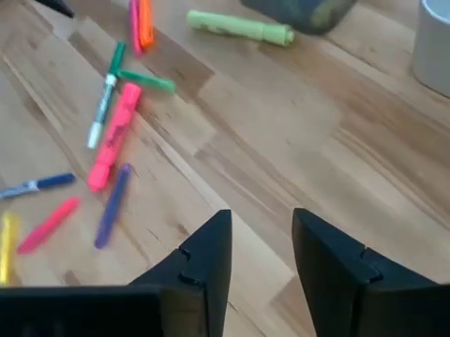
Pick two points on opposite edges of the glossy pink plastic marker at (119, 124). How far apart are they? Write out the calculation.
Physical size ~ 12.2 cm
Edges: (93, 190), (135, 85)
Apparent size = sqrt((135 - 93)**2 + (190 - 85)**2) = 113 px
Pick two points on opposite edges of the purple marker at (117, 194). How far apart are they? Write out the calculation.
Physical size ~ 8.9 cm
Edges: (98, 247), (128, 164)
Apparent size = sqrt((128 - 98)**2 + (247 - 164)**2) = 88 px
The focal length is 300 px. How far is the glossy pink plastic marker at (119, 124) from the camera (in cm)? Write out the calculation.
Distance from the camera = focal length * physical size / apparent size = 300 * 12.2 / 113 = 32.4 cm
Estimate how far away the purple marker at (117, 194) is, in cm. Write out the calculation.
Distance from the camera = focal length * physical size / apparent size = 300 * 8.9 / 88 = 30.3 cm
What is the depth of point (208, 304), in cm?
6.2
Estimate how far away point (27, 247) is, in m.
0.333
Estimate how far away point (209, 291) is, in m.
0.062
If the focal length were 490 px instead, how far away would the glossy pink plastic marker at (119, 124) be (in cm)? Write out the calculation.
Distance from the camera = focal length * physical size / apparent size = 490 * 12.2 / 113 = 52.9 cm
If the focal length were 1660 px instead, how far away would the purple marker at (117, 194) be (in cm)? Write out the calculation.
Distance from the camera = focal length * physical size / apparent size = 1660 * 8.9 / 88 = 167.9 cm
